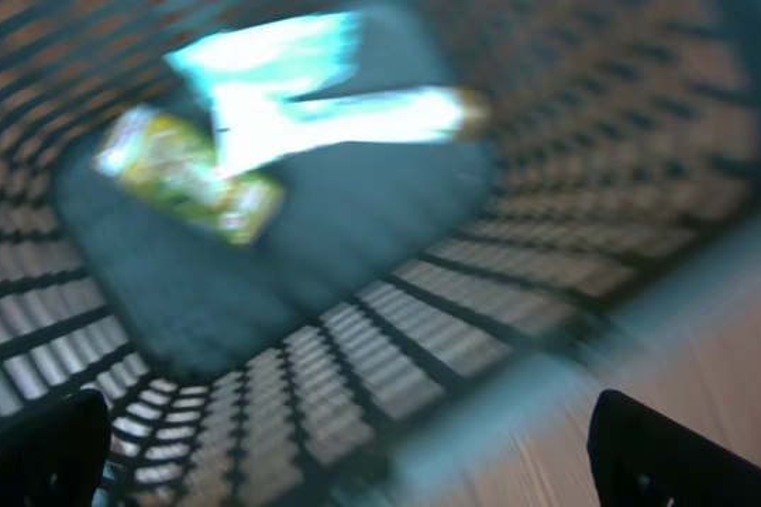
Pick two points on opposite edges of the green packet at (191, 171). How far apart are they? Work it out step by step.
Actual span ~ 6.7 cm
Endpoints: (169, 213), (209, 140)
Span in pixels = sqrt((209 - 169)**2 + (213 - 140)**2) = 83 px
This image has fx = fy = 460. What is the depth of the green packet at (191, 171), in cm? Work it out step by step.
Depth = focal length * actual span / span in pixels = 460 * 6.7 / 83 = 37.1 cm
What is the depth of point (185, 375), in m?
0.39
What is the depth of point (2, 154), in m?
0.32
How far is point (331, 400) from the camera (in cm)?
24.6
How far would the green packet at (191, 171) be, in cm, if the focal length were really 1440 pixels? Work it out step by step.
Depth = focal length * actual span / span in pixels = 1440 * 6.7 / 83 = 116.2 cm
